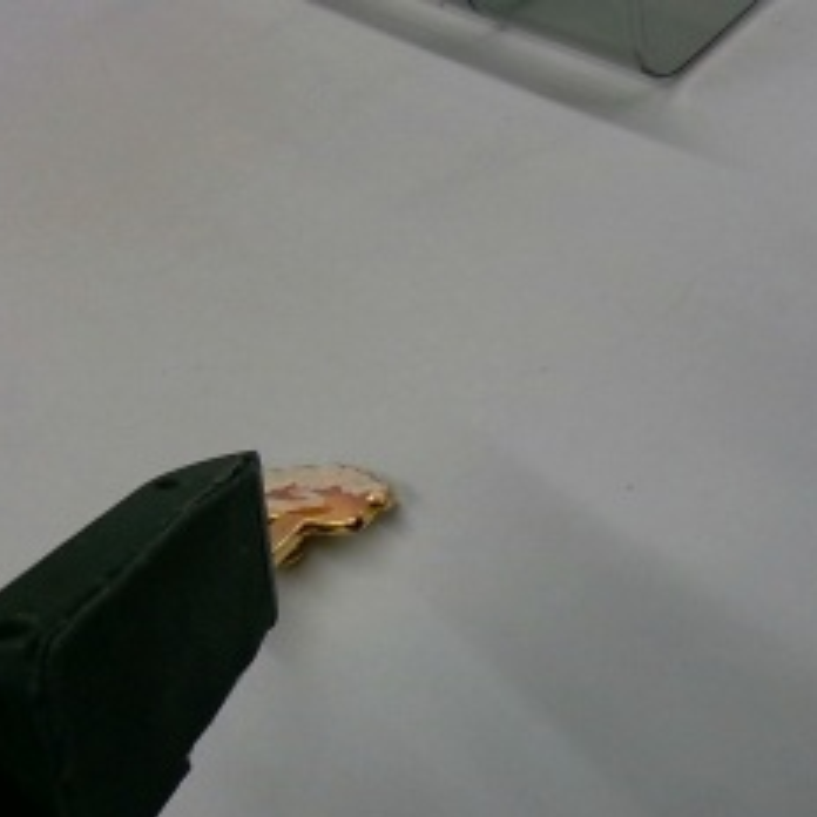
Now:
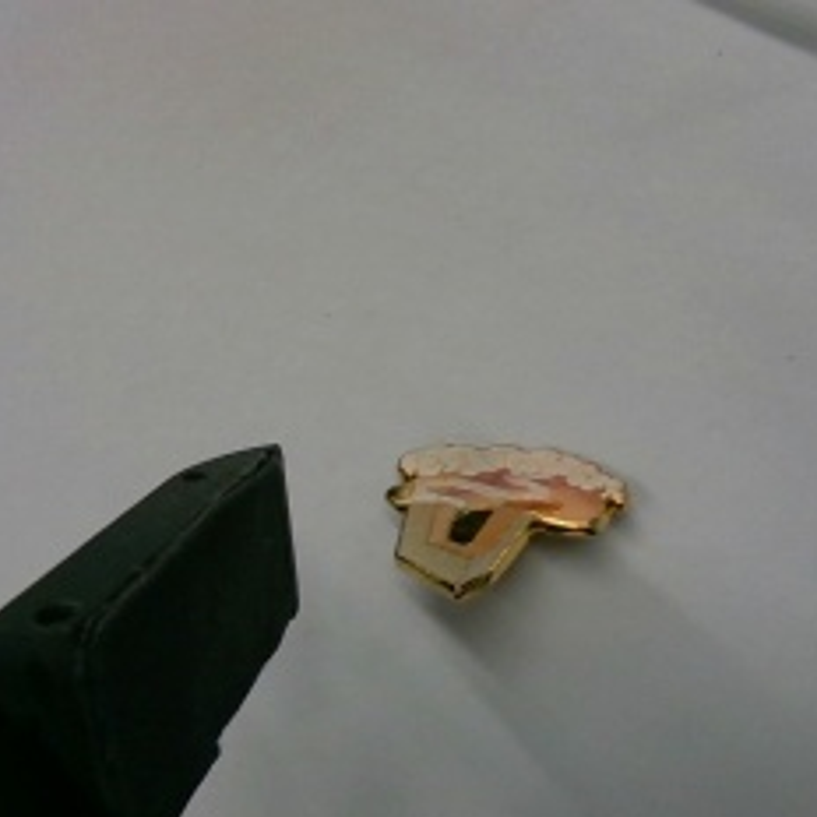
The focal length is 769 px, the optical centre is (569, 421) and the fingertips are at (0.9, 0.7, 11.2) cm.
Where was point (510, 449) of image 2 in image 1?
[302, 468]
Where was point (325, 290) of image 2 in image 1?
[168, 348]
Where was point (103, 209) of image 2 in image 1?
out of view
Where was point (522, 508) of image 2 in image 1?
[300, 515]
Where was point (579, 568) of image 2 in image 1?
[357, 563]
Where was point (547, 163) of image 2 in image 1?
[358, 225]
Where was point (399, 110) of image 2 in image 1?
[238, 190]
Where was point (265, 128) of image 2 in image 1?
[126, 213]
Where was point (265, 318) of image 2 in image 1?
[118, 377]
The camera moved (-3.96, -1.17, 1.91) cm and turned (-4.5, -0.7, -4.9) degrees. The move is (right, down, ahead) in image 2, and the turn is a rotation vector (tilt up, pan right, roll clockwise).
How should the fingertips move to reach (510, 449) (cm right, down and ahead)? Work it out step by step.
Same point in image 1: (302, 468)
Lens distortion: small
Corrected for the turn = (302, 468) rotated by (4.5, 0.7, 4.9) degrees = (312, 385)
Shift in x = 312 - 510 = -198 px
Pixels from centre = 312 - 569 = -257 px
Depth = (focal length * move right - pixels from centre * move ahead) / shift = (769 * (-3.96) - (-257) * 1.91) / (-198) = (-3045.24 - (-490.87)) / (-198) = -2554.37 / (-198) = 12.9 cm
Right of the camera = (x - centre x) * depth / focal length = (510 - 569) * 12.9 / 769 = -1.0 cm
Down from the camera = (y - centre y) * depth / focal length = (449 - 421) * 12.9 / 769 = 0.5 cm
From the fingertips = (right, down, depth) - fingertips = (-1.0, 0.5, 12.9) - (0.9, 0.7, 11.2) = (-1.9, -0.2, 1.7) cm
Between the fingers? no
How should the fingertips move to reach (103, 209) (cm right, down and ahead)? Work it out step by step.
Same point in image 1: out of view, so can't triangulate
Depth: about 17.9 cm
Right of the camera: about -11.0 cm
Down from the camera: about -5.0 cm
From the fingertips = (right, down, depth) - fingertips = (-11.0, -5.0, 17.9) - (0.9, 0.7, 11.2) = (-11.9, -5.7, 6.7) cm
Between the fingers? no
